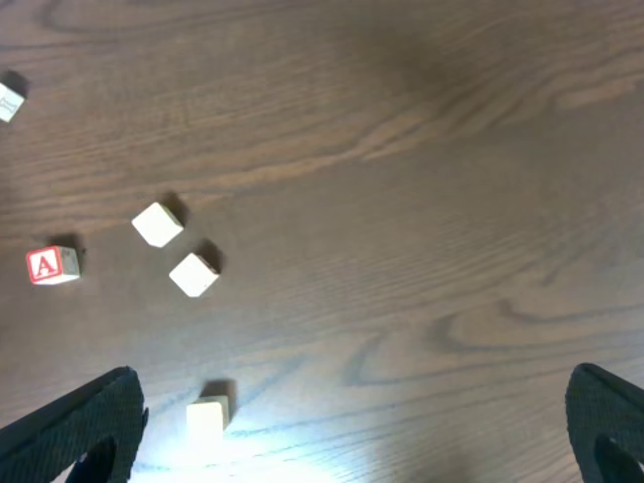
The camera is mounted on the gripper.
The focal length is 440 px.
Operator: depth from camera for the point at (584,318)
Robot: 17.2 inches
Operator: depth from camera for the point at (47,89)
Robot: 18.9 inches
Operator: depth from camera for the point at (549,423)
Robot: 16.8 inches
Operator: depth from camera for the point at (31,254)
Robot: 16.8 inches
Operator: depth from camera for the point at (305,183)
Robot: 18.2 inches
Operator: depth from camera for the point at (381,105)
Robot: 18.5 inches
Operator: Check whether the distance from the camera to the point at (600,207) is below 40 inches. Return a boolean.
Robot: true
